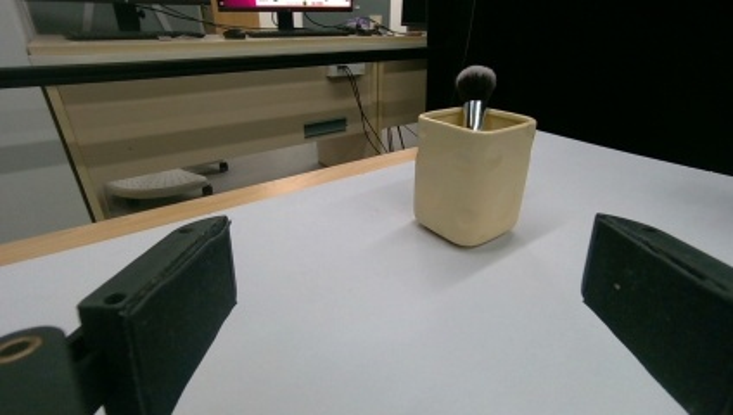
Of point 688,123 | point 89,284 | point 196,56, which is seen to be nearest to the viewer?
point 89,284

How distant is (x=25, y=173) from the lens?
3.569 feet

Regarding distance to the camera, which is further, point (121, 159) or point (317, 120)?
point (317, 120)

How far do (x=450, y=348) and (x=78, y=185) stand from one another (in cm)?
136.1

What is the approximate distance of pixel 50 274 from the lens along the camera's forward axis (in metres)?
0.306

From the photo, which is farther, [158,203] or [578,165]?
[158,203]

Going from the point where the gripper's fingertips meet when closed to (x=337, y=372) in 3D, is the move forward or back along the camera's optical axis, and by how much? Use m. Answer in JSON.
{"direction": "forward", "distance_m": 0.109}

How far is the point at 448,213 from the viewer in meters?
0.331

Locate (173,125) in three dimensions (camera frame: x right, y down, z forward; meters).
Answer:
(-0.676, -0.287, 1.305)

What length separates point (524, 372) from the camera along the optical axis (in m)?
0.221

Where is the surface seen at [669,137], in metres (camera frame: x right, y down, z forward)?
(0.751, -0.174, 0.923)

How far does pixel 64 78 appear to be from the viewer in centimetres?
85.6

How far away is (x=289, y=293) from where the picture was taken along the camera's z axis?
0.287m

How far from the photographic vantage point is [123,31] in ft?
4.810

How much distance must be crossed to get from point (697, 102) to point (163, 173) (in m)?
1.987

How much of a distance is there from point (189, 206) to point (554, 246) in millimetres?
412

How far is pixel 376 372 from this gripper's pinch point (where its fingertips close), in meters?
0.142

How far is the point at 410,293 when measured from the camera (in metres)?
0.287

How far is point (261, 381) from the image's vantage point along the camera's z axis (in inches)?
8.52

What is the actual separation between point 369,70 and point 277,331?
154.1cm

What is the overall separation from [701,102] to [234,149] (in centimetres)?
142.1

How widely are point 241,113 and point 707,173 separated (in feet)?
4.419

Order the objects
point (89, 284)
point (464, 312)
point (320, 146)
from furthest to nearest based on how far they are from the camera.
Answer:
point (320, 146)
point (89, 284)
point (464, 312)

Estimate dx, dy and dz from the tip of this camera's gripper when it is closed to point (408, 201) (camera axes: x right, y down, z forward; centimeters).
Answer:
(3.8, -1.4, 31.7)

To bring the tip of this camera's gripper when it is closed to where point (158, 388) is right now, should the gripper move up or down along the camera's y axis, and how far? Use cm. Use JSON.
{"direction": "down", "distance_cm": 2.3}

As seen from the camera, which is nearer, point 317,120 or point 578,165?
point 578,165

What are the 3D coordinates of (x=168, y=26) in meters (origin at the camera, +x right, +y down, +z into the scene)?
(-0.957, -0.870, 1.792)
